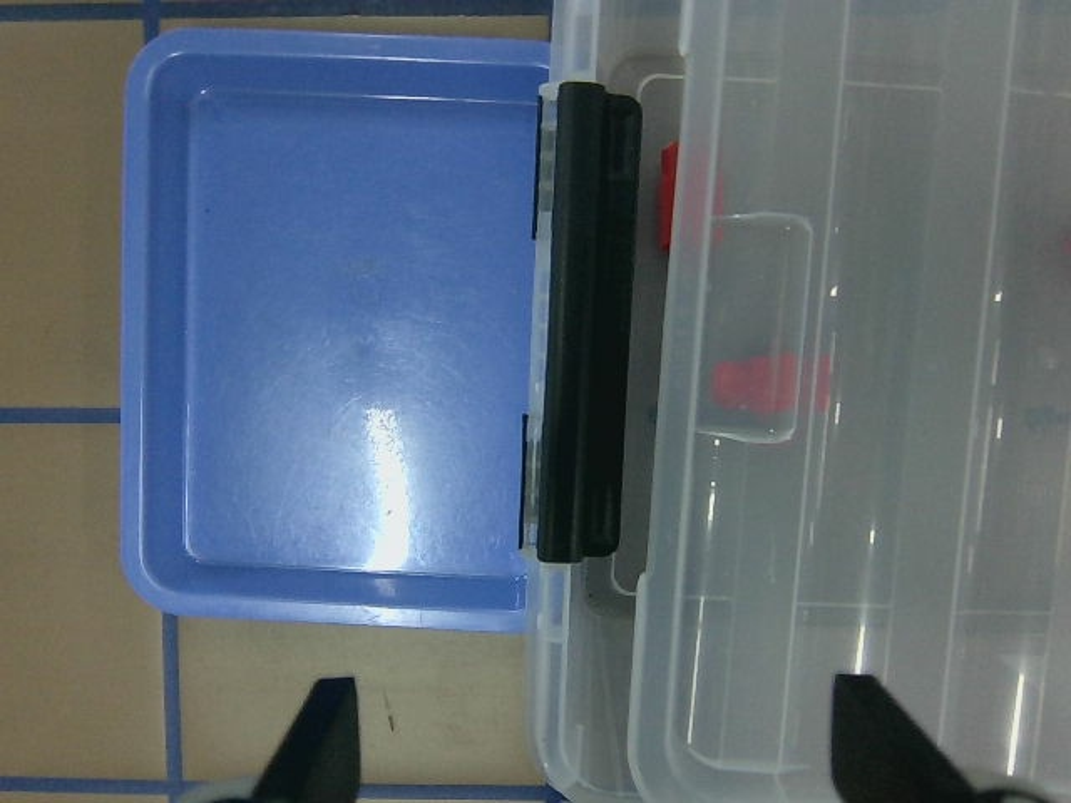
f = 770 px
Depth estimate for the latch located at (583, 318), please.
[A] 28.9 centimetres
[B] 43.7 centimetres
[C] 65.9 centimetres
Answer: A
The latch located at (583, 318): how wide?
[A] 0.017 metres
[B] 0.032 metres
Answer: B
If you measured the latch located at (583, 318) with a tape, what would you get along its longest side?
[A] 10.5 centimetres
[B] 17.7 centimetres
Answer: B
